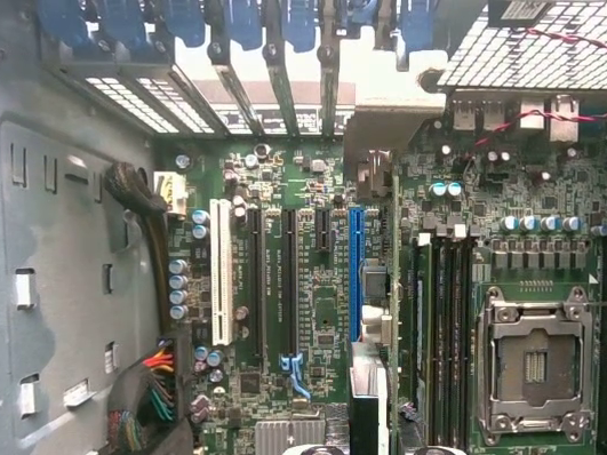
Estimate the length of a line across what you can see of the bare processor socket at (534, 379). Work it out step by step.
True size ≈ 8.4 cm
Edges: (534, 302), (534, 431)
Size in pixels = 431 − 302 = 129 px
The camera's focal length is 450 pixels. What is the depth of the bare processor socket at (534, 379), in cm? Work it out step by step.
Distance = focal length × true size ÷ size in pixels = 450 × 8.4 ÷ 129 = 29.3 cm
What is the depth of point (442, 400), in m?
0.286
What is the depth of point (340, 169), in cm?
27.8
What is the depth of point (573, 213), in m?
0.287
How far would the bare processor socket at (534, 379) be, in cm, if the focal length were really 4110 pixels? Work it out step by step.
Distance = focal length × true size ÷ size in pixels = 4110 × 8.4 ÷ 129 = 267.6 cm
